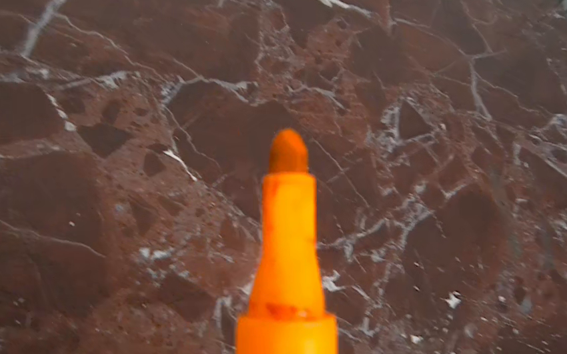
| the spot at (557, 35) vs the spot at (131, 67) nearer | spot at (131, 67) |
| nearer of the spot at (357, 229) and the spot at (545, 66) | spot at (357, 229) |
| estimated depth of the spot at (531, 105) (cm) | 51 |
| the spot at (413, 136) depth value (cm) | 41 |
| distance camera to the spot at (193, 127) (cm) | 32 |
